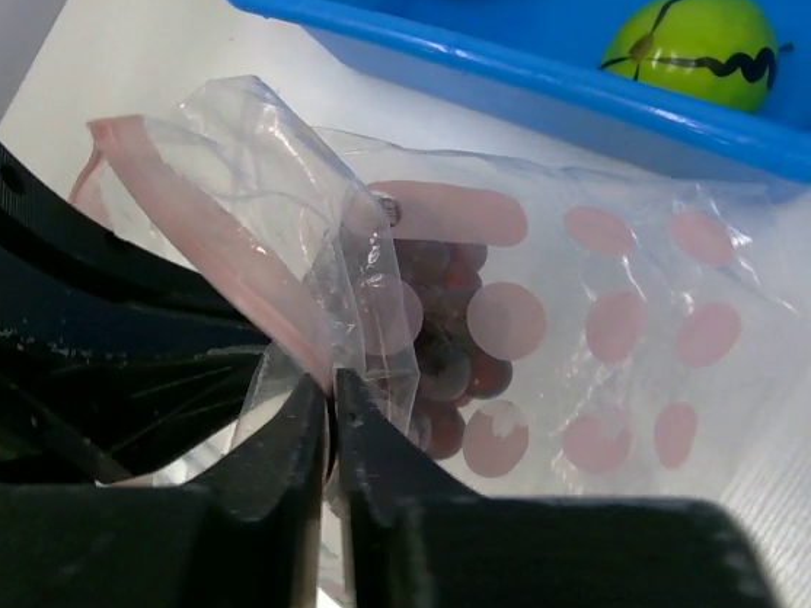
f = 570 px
Is the gap between the fingertips and the green round fruit near column 702, row 42 smaller than 20 cm? Return a boolean.
false
How far is the blue tub near column 551, row 12 from me, looking through this camera? A rough figure will do.
It's roughly 39 cm from the lens.
Tell me if the blue tub near column 551, row 12 is further right than the fingers. Return a boolean.
true
